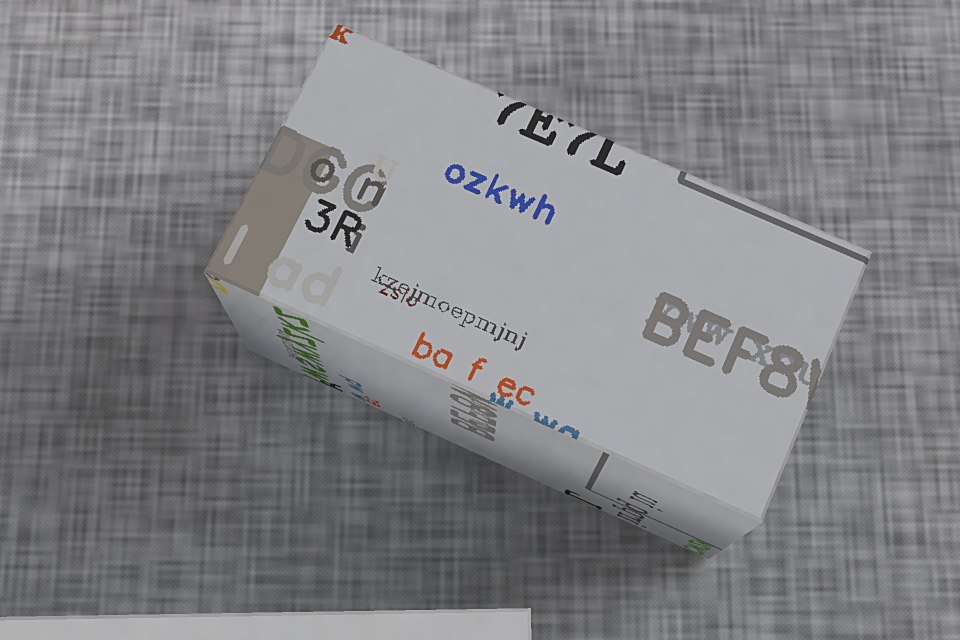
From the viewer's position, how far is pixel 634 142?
433 mm

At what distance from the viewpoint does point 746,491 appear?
0.331m

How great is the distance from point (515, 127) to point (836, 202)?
121mm

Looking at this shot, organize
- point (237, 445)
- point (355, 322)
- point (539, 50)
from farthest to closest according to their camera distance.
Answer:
1. point (539, 50)
2. point (237, 445)
3. point (355, 322)

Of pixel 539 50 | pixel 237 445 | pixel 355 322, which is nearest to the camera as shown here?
pixel 355 322

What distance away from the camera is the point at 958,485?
1.337 ft

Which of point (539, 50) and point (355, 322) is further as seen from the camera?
point (539, 50)

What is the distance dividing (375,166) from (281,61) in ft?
0.335

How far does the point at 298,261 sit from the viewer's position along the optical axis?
34.4 centimetres

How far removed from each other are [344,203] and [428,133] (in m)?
0.026

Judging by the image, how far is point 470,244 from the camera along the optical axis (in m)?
0.345

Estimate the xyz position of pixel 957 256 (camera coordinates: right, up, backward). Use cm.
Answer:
(13.5, 1.8, -42.5)

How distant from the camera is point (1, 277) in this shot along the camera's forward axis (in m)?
0.420

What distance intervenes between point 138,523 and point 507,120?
0.150m

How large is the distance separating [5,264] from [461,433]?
14.0 cm

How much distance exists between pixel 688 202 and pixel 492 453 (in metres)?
0.091

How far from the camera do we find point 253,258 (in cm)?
34.4

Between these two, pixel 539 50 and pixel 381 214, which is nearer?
pixel 381 214

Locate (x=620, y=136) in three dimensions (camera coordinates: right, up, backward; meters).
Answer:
(0.041, 0.053, -0.433)

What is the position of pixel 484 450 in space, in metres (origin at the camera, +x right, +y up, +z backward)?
(0.001, -0.035, -0.398)

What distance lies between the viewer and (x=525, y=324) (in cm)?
34.1

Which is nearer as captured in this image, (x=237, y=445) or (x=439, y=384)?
(x=439, y=384)

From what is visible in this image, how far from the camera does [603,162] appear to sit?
1.152 feet
